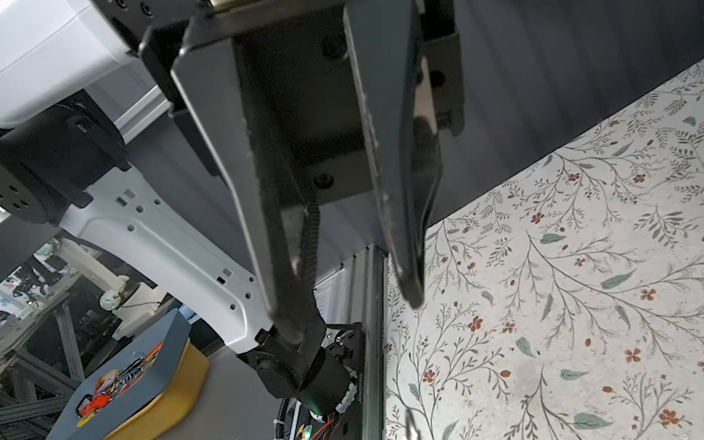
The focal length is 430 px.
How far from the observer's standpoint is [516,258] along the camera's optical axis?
50.8 centimetres

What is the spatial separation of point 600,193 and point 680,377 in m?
0.25

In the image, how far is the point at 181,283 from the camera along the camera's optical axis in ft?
1.46

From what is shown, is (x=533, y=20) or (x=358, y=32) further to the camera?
(x=533, y=20)

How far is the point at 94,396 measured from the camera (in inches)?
35.26

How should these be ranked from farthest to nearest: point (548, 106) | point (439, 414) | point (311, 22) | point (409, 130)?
point (548, 106)
point (439, 414)
point (311, 22)
point (409, 130)

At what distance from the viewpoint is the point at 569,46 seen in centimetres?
62.0

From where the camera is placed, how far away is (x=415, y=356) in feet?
1.66

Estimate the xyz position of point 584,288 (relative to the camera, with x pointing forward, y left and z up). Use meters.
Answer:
(0.405, -0.239, -0.066)

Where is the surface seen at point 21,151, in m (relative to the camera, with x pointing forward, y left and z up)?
(0.389, 0.250, 0.047)

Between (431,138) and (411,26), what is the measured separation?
0.04 m

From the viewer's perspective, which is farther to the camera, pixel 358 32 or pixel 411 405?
pixel 411 405

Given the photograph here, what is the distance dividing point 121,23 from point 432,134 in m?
0.20

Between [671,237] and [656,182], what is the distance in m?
0.09

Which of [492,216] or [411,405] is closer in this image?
[411,405]

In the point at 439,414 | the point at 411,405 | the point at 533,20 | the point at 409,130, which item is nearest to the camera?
the point at 409,130

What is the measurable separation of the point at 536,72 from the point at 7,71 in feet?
1.98

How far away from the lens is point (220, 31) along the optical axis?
0.464 ft

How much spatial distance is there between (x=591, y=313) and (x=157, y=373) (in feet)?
2.22

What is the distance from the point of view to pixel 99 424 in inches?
30.15

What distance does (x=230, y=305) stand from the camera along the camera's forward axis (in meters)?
0.46

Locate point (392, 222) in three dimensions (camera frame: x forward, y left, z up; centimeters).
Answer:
(10.2, -1.0, -0.1)

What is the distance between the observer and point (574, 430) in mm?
315
